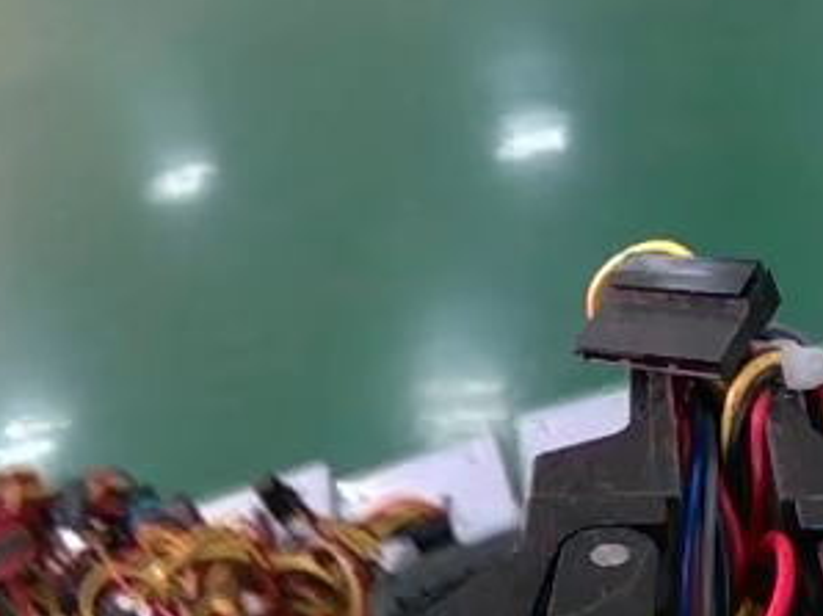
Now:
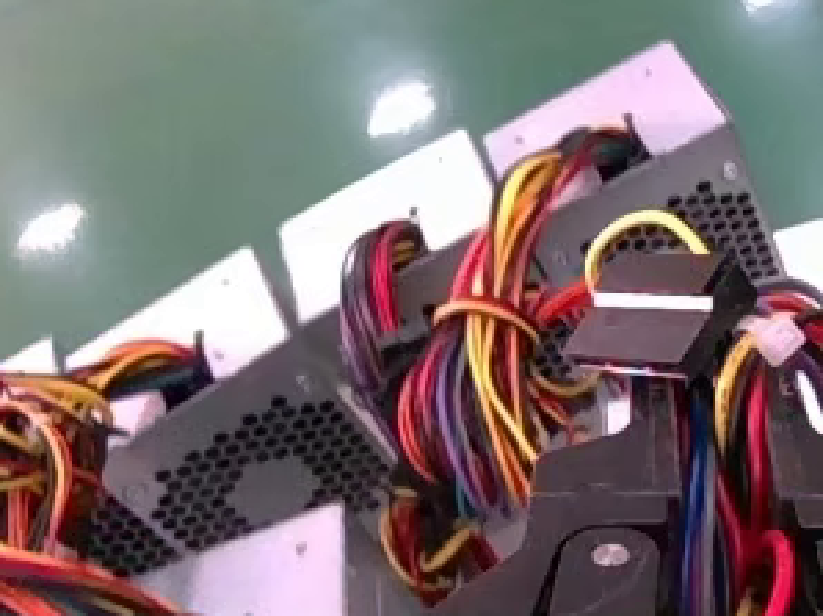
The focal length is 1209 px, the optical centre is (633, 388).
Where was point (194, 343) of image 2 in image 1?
[443, 506]
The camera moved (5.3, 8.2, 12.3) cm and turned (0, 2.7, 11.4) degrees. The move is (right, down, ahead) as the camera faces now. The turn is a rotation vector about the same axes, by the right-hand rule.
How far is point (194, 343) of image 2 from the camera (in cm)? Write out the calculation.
Match in image 1: (443, 506)
Lens distortion: small
Without the rotation = (443, 506) rotated by (0, -2.7, -11.4) degrees = (412, 548)
Parallax in x = 412 − 194 = 218 px
Pixels from centre = 412 − 633 = -221 px
Depth = (focal length × move right − pixels from centre × move ahead) ÷ parallax = (1209 × 5.3 − (-221) × 12.3) ÷ 218 = (6407.7 − (-2718.3)) ÷ 218 = 9126 ÷ 218 = 41.9 cm
